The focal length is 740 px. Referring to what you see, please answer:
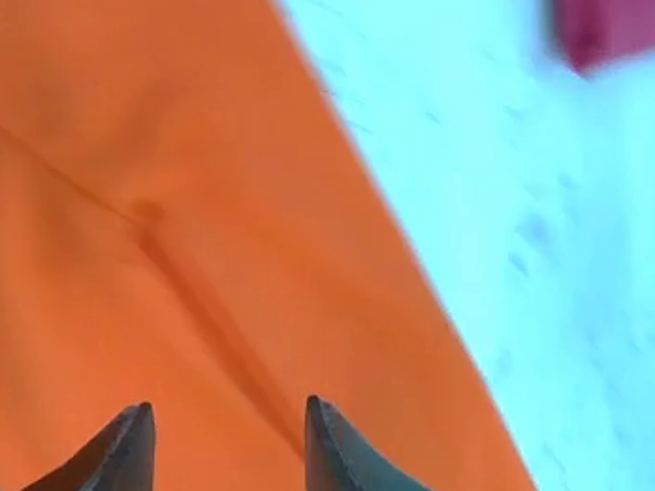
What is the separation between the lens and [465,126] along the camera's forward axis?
17.03 inches

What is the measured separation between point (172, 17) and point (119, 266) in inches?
3.91

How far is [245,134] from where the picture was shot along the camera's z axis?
0.319 metres

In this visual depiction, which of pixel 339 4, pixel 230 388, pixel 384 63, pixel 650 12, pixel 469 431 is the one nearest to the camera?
pixel 230 388

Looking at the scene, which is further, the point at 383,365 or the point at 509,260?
the point at 509,260

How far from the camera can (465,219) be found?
1.437ft

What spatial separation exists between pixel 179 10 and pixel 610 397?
45.2 centimetres

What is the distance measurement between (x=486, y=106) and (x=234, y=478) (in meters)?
0.257

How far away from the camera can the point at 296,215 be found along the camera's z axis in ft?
1.113

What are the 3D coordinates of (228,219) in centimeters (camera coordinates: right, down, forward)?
(-4.2, -1.1, 31.2)

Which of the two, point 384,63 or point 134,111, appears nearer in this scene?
point 134,111

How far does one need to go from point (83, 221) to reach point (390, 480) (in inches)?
7.70

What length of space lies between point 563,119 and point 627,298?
0.550ft

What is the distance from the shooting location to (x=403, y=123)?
1.295 feet

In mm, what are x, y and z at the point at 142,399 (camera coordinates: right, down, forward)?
(-74, 62, 286)

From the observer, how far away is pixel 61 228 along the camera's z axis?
0.260m

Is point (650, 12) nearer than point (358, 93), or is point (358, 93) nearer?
point (358, 93)

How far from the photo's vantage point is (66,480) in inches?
3.74

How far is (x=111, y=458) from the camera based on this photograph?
0.104 m

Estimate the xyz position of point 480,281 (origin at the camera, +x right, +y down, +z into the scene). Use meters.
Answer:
(0.090, 0.022, 0.453)

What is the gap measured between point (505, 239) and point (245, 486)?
9.06 inches

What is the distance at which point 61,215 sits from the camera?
0.260m

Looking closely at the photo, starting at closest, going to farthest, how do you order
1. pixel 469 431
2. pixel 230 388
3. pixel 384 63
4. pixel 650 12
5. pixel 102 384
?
1. pixel 102 384
2. pixel 230 388
3. pixel 384 63
4. pixel 469 431
5. pixel 650 12
